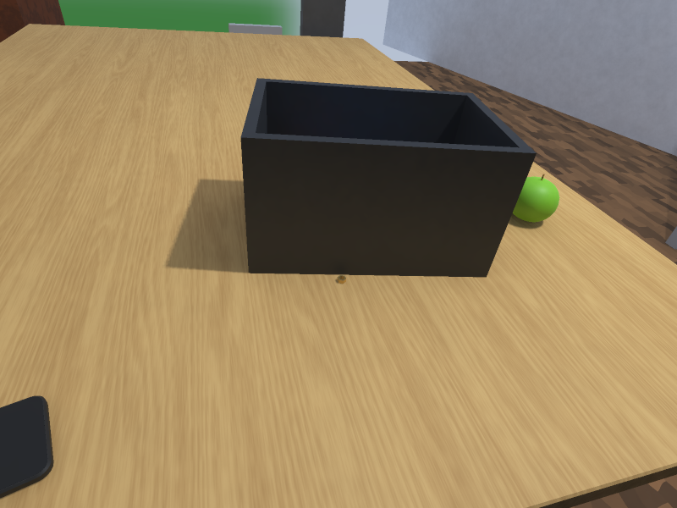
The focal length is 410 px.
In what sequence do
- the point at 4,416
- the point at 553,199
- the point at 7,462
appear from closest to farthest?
the point at 7,462, the point at 4,416, the point at 553,199

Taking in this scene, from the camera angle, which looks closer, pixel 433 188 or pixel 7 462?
pixel 7 462

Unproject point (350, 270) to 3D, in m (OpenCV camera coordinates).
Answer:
(0.015, 0.020, 0.507)

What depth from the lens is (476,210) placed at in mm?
467

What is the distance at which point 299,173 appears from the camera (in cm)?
42.2

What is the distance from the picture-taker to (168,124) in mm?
830

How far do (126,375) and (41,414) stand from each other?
0.216ft

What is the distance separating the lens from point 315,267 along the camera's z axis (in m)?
0.500

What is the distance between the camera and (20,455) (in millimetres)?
304

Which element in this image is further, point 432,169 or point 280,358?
point 432,169

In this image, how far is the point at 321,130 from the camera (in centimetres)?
58.9

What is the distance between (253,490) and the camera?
1.008 feet

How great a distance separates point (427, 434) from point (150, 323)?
290mm

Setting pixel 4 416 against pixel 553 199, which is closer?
pixel 4 416

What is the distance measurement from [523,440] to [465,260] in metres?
0.217

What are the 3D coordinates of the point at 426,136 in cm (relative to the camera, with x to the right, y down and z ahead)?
(13.0, -17.2, 60.7)

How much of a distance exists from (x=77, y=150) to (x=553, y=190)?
2.536 feet

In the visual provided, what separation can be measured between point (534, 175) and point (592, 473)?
0.582 meters

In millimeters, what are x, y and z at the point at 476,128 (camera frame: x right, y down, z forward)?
(181, -164, 541)

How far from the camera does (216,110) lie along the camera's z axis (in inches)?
35.92

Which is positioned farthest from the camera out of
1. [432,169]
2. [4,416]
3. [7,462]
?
[432,169]

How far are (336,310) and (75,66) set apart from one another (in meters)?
1.063

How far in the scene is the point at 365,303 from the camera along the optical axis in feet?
1.556
